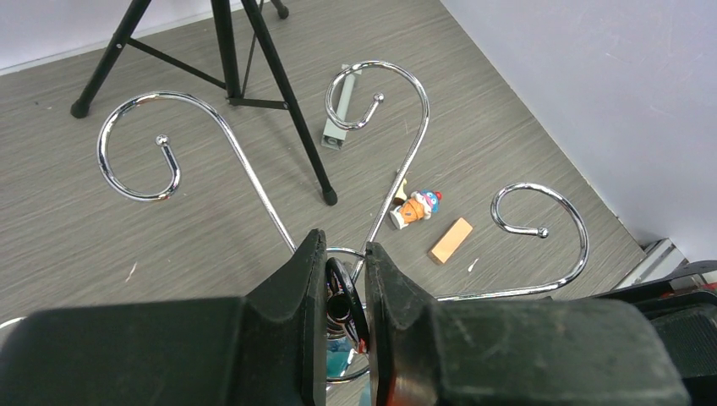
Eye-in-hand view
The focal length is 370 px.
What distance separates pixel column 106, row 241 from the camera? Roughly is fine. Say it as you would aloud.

four hundred thirty-nine millimetres

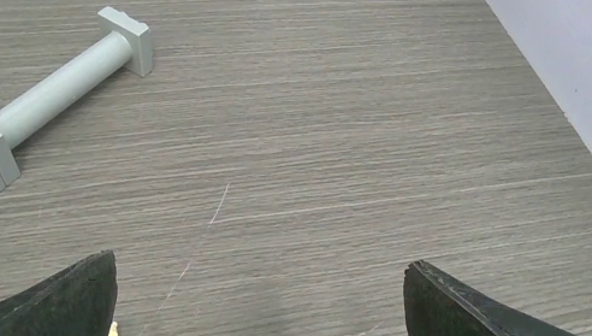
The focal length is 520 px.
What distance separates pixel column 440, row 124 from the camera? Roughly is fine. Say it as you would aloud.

three hundred thirty-five millimetres

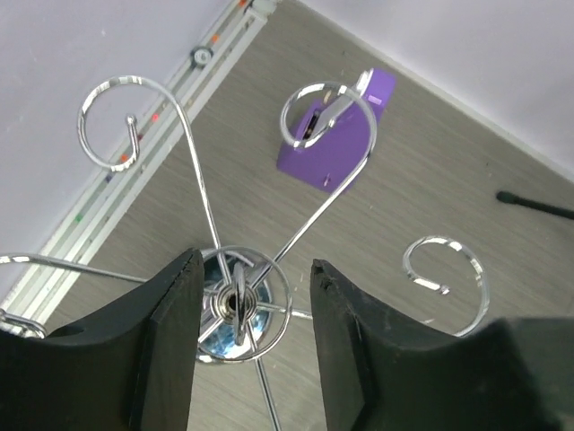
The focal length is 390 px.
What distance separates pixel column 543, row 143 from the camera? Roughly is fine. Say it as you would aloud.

six hundred forty-five millimetres

